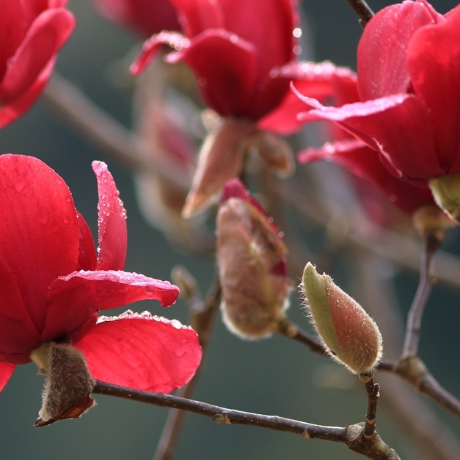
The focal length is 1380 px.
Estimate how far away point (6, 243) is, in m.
0.382
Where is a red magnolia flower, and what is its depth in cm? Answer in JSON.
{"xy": [37, 291], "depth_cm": 38.7}
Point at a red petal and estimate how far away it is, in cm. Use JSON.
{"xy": [23, 224], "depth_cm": 38.2}
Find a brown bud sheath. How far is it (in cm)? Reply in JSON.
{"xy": [250, 265], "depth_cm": 44.3}
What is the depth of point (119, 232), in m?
0.389
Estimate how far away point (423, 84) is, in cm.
39.4
